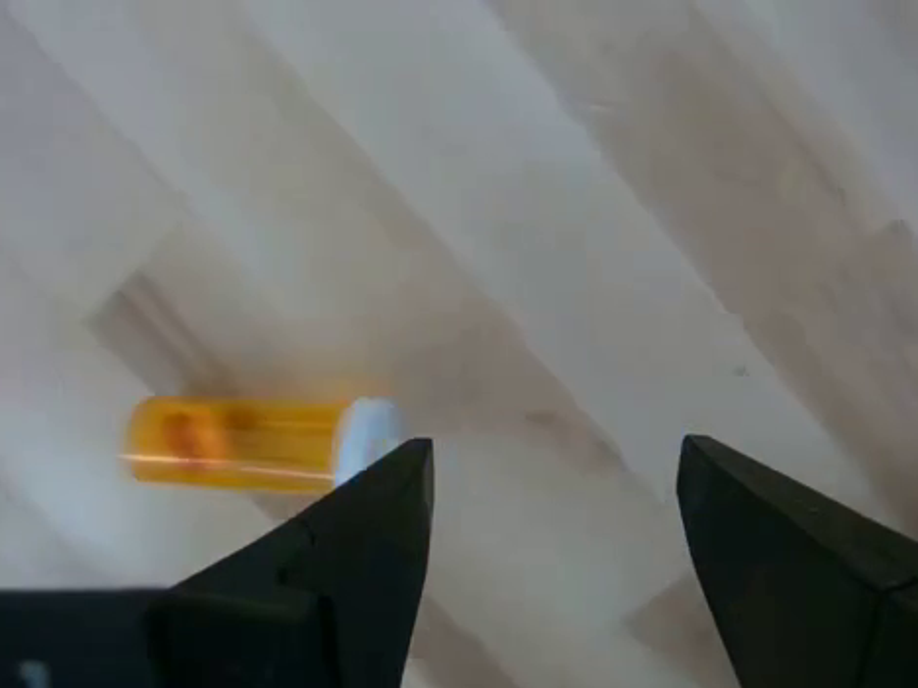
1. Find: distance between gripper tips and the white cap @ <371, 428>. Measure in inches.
About 2.5 in.
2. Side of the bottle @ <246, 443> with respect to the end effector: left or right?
Left.
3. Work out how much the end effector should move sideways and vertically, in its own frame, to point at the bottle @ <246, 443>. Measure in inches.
3.0 in left, then 0.8 in down.
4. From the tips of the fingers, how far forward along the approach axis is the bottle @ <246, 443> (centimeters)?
About 4.7 cm.
